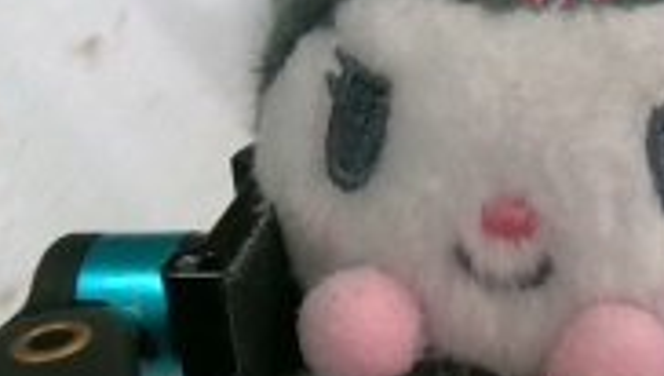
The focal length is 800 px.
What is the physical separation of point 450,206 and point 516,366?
0.017 m

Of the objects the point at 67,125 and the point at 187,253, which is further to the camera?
the point at 67,125

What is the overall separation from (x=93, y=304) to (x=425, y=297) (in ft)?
0.110

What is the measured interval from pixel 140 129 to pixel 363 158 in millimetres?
236

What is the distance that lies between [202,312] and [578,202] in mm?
37

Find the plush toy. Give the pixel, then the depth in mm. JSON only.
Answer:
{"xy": [570, 242], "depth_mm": 69}

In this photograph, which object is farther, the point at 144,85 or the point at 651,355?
the point at 144,85

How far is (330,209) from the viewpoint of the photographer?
82 millimetres

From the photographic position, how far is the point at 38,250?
10.74 inches

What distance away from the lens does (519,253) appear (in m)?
0.071

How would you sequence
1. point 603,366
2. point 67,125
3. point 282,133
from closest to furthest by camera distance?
point 603,366
point 282,133
point 67,125

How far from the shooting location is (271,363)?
0.085 m

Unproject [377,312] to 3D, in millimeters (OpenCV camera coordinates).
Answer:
(4, 12, 75)

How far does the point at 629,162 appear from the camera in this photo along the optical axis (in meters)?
0.067

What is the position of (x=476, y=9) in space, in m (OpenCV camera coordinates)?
(0.014, -0.017, 0.075)

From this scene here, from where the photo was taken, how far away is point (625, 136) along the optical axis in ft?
0.222

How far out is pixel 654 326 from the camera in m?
0.067

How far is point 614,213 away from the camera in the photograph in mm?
68
